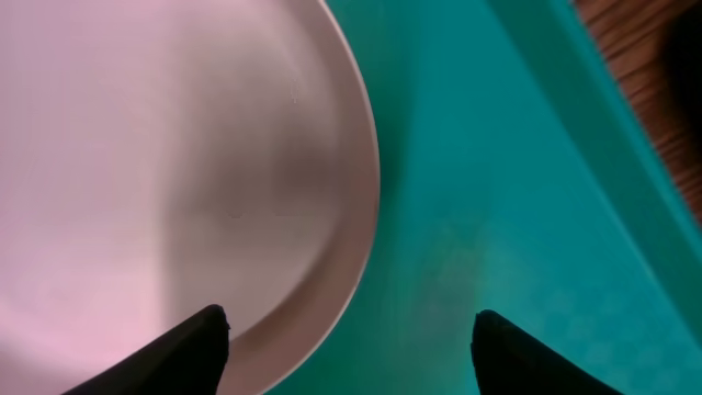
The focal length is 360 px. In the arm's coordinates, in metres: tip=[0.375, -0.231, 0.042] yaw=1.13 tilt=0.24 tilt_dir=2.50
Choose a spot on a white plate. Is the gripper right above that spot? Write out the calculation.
White plate: pixel (191, 187)
Going straight down, the gripper lands at: (344, 258)
Error right in the image ≈ -0.058 m
Error up in the image ≈ 0.028 m
Image right, in the arm's axes = (cos(yaw), sin(yaw)) = (cos(1.13), sin(1.13)) = (0.427, 0.904)
Image up, in the arm's axes = (-sin(yaw), cos(yaw)) = (-0.904, 0.427)
Move = error right × image right + error up × image up = -0.058 × (0.427, 0.904) + 0.028 × (-0.904, 0.427) = (-0.050, -0.040) m
New position = tip + move = (0.375, -0.231) + (-0.050, -0.040) = (0.325, -0.271) m
Distance to move = √((-0.050)² + (-0.040)²) = 0.064 m
Lined up (within 0.02 m)? 0.064 ≥ 0.02, so no
